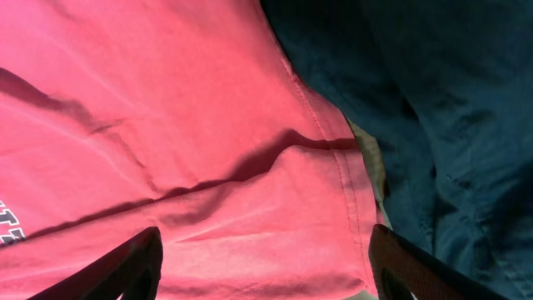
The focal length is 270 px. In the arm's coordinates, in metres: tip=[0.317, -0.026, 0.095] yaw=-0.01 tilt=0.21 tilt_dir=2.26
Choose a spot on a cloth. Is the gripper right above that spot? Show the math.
Cloth: pixel (169, 133)
Where the gripper would land: (284, 158)
Gap right in the image ≈ -0.089 m
Gap up in the image ≈ 0.015 m
Image right, in the arm's axes = (cos(yaw), sin(yaw)) = (cos(-0.01), sin(-0.01)) = (1.000, -0.010)
Image up, in the arm's axes = (-sin(yaw), cos(yaw)) = (0.010, 1.000)
Move = gap right × image right + gap up × image up = -0.089 × (1.000, -0.010) + 0.015 × (0.010, 1.000) = (-0.089, 0.016) m
New position = tip + move = (0.317, -0.026) + (-0.089, 0.016) = (0.228, -0.010) m
Distance to move = √((-0.089)² + 0.016²) = 0.090 m
Lined up (within 0.02 m)? 0.090 ≥ 0.02, so no
